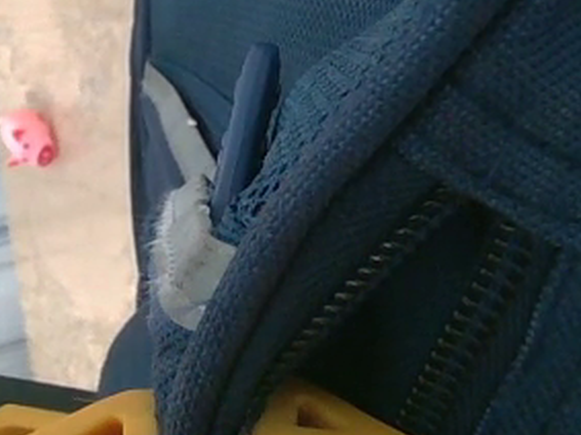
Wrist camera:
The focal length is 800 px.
Next, the distance between the spot at pixel x=173, y=366 and the spot at pixel x=54, y=273.
a: 37.5 cm
b: 25.8 cm
c: 54.5 cm
d: 17.7 cm
=> c
Can you estimate how far the spot at pixel x=19, y=101 is from the spot at pixel x=526, y=3?
a: 37.2 cm
b: 57.2 cm
=> b
Of the spot at pixel x=19, y=101 and the spot at pixel x=526, y=3, which is a longer way from the camera?
a: the spot at pixel x=19, y=101
b: the spot at pixel x=526, y=3
=> a
Does the spot at pixel x=54, y=273 appear deeper in the image than the spot at pixel x=220, y=298?
a: Yes
b: No
=> a
The spot at pixel x=220, y=298 to the spot at pixel x=263, y=314, how far?
=> 0.4 cm
How much distance separates the camera from the spot at pixel x=263, y=314?
a: 7.7 cm
b: 3.9 cm
c: 15.5 cm
=> a
